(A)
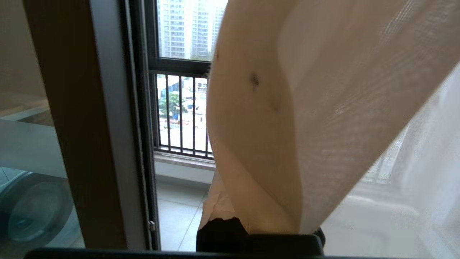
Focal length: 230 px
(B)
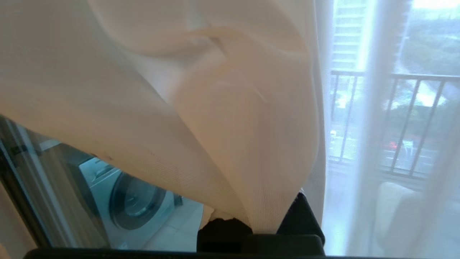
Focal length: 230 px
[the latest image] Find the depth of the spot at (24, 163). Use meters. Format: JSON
{"value_m": 0.79}
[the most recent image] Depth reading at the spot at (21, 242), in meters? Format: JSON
{"value_m": 0.89}
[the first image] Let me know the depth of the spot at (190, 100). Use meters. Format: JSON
{"value_m": 1.99}
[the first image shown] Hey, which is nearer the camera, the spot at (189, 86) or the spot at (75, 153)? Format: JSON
{"value": "spot at (75, 153)"}
